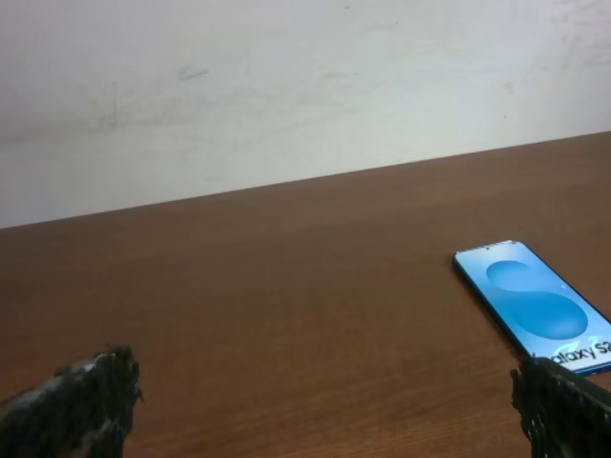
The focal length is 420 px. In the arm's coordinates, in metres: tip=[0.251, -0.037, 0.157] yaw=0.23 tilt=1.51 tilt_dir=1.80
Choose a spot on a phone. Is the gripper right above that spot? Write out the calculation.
Phone: pixel (546, 309)
Going straight down, the gripper lands: below the picture
Offset right in the picture ≈ 0.157 m
Offset up in the picture ≈ 0.193 m
Picture right, in the arm's axes = (cos(yaw), sin(yaw)) = (cos(0.23), sin(0.23)) = (0.974, 0.228)
Picture up, in the arm's axes = (-sin(yaw), cos(yaw)) = (-0.228, 0.974)
Move = offset right * picture right + offset up * picture up = 0.157 * (0.974, 0.228) + 0.193 * (-0.228, 0.974) = (0.109, 0.224) m
Target = tip + move = (0.251, -0.037) + (0.109, 0.224) = (0.360, 0.187) m
Length of the move = sqrt(0.109^2 + 0.224^2) = 0.249 m
Lined up (within 0.02 m)? 0.249 >= 0.02, so no
